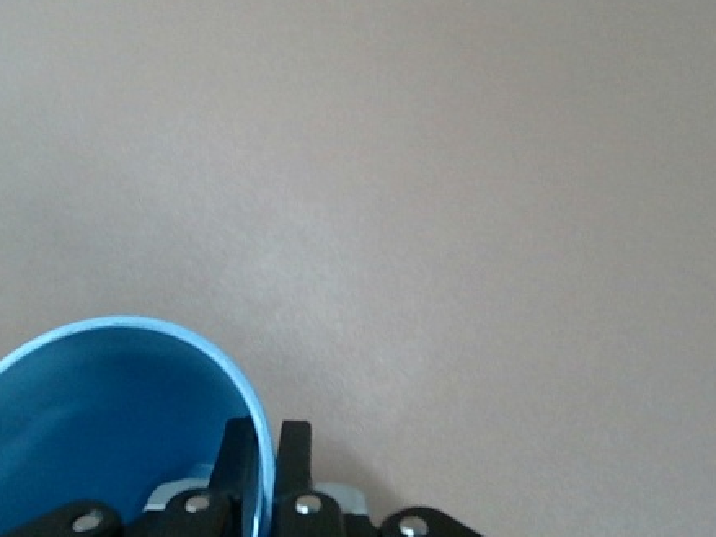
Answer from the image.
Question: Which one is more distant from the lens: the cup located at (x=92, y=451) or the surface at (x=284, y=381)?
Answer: The surface at (x=284, y=381), by depth.

